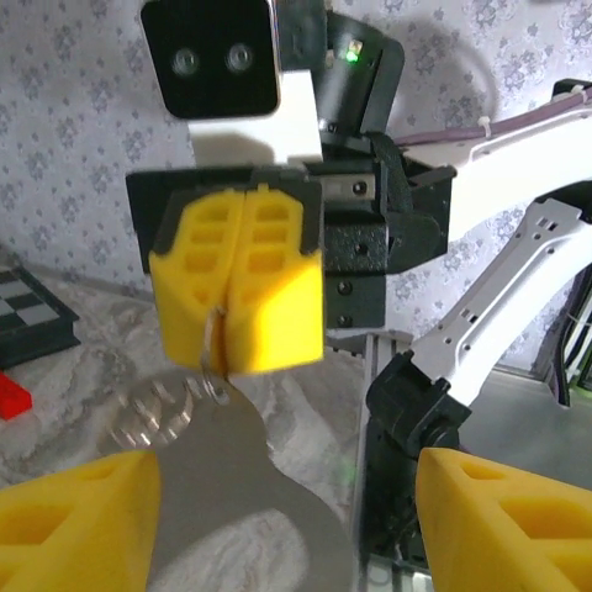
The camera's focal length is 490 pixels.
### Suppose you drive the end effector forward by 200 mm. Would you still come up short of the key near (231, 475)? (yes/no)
yes

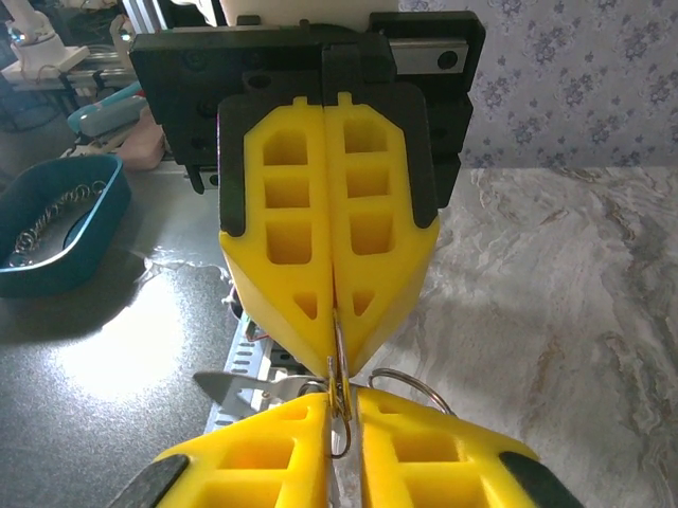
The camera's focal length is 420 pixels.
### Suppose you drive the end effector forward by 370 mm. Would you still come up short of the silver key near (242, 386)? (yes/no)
no

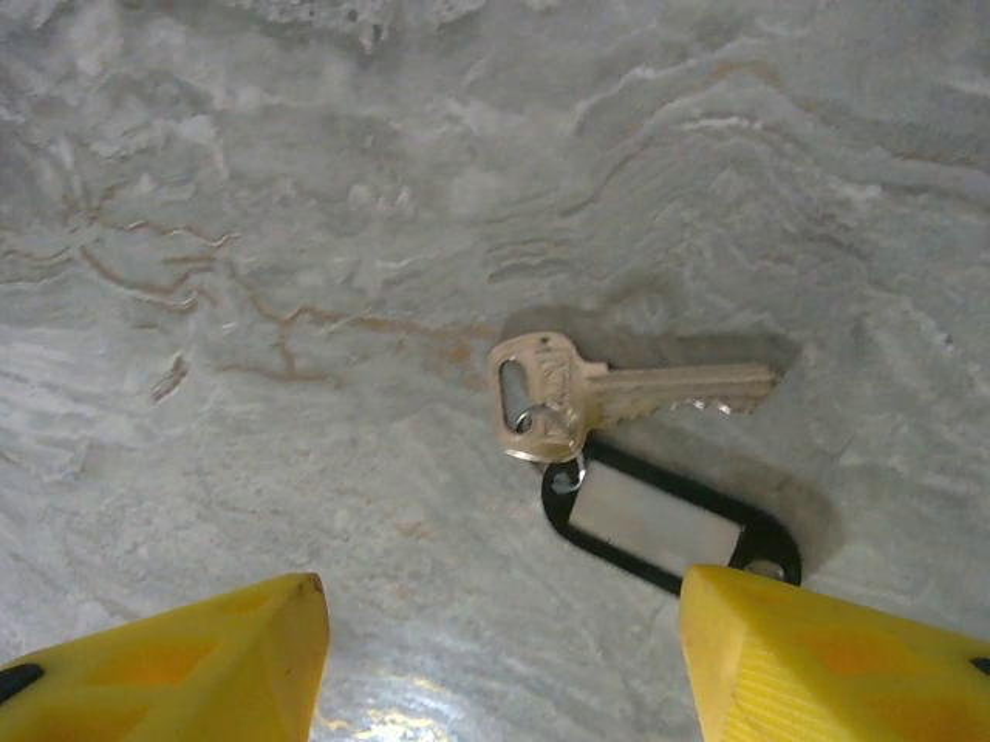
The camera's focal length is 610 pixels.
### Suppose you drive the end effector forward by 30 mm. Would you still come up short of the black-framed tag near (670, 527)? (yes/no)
no

